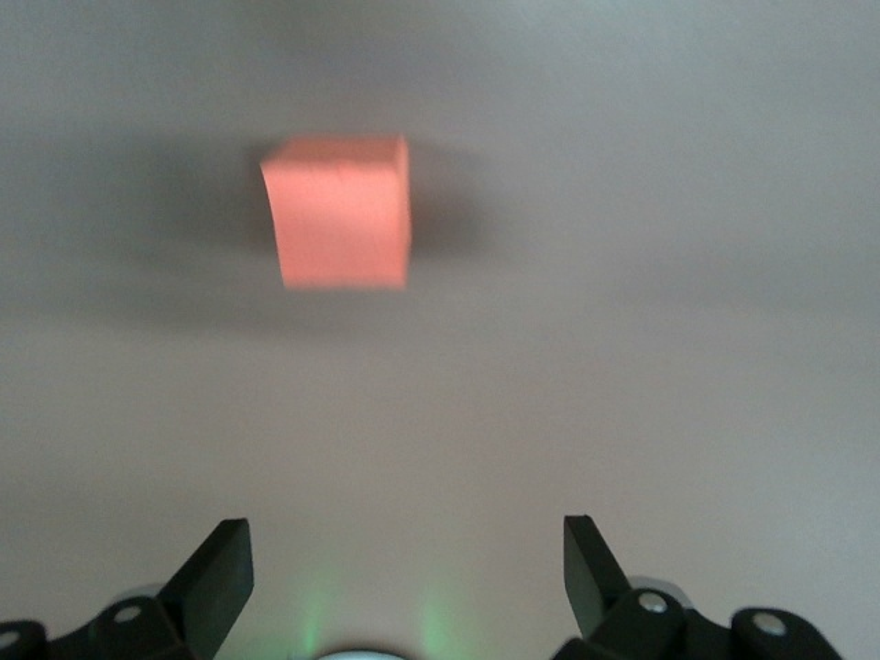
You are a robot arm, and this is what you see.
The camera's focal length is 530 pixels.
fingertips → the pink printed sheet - Not in this picture
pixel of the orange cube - (340, 209)
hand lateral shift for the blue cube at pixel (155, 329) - No blue cube in this image
